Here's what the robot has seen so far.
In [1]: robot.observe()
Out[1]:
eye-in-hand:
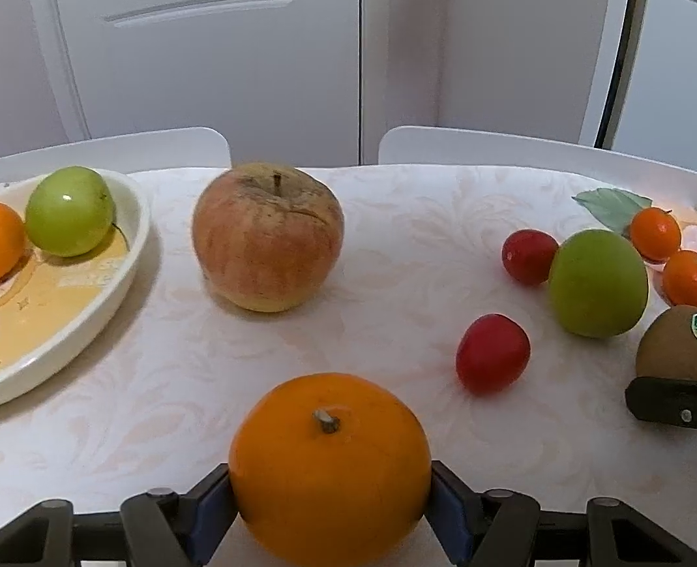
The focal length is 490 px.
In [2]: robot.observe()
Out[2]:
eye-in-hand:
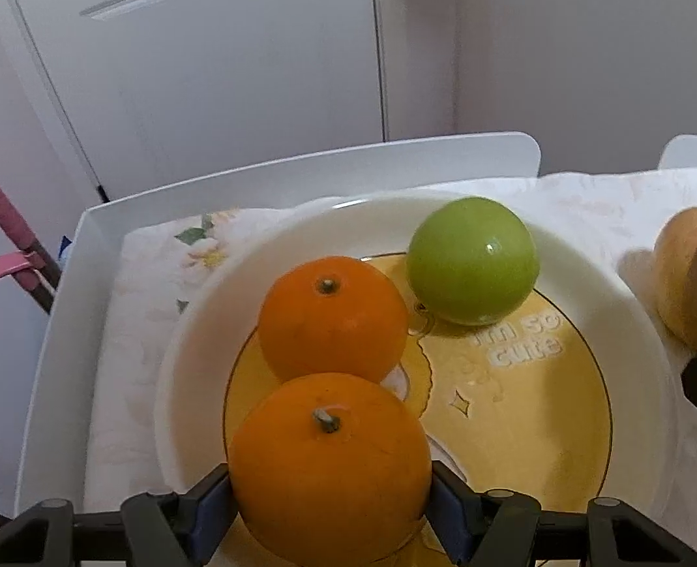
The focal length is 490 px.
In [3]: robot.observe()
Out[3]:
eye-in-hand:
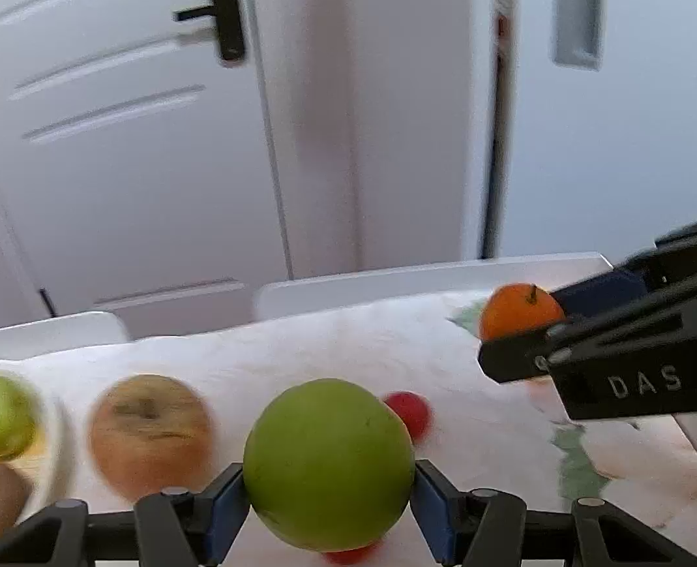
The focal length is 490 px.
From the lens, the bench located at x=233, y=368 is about 324 millimetres away.
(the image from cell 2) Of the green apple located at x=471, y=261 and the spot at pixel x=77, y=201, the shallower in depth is the green apple located at x=471, y=261.
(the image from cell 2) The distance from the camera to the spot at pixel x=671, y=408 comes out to 150 millimetres.
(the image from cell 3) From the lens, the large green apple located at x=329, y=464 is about 117 millimetres away.
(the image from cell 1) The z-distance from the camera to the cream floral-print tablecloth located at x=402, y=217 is 299 millimetres.
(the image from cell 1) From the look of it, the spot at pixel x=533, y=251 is 242 millimetres from the camera.
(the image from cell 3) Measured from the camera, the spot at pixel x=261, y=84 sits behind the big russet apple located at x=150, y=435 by 848 millimetres.
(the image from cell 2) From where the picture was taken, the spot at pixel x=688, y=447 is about 169 millimetres away.
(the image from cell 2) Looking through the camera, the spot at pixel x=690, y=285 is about 120 millimetres away.
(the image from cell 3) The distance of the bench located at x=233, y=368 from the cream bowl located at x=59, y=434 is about 127 millimetres.
